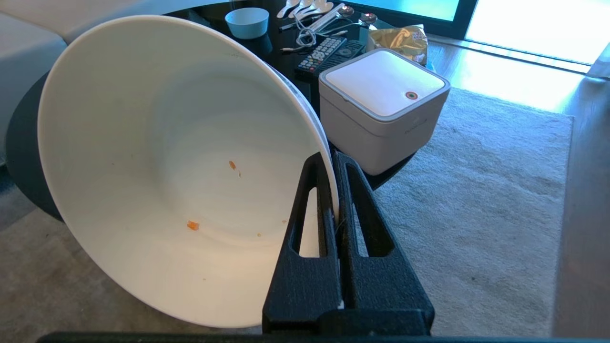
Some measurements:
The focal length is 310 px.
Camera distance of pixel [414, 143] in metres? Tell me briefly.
Approximately 0.480 metres.
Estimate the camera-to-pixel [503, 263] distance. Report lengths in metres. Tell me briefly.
Estimated at 0.840 metres.
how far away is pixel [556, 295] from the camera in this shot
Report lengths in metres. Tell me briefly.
Estimated at 0.783 metres.
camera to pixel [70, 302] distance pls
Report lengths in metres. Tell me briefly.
Close to 0.804 metres.
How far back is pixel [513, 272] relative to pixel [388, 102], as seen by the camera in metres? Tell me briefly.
0.409 metres.
